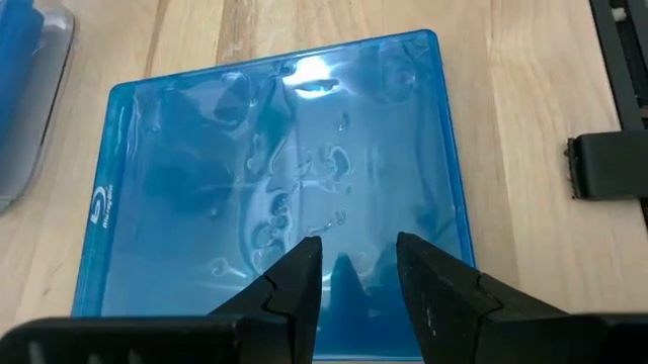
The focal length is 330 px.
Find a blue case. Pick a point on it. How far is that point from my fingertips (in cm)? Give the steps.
Where the fingertips would meet: at (357, 242), depth: about 11.0 cm
Blue case: at (268, 151), depth: about 14.8 cm
Forward = object depth - fingertip depth = 14.8 - 11.0 = 3.8 cm
Right of the fingertips: about -3.6 cm
Down from the fingertips: about -3.5 cm
Straight-line distance = sqrt(forward^2 + right^2 + down^2) = sqrt(3.8^2 + (-3.6)^2 + (-3.5)^2) = 6.3 cm
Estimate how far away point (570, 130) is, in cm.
13.0
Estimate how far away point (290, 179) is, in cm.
14.2
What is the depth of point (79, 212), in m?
0.173
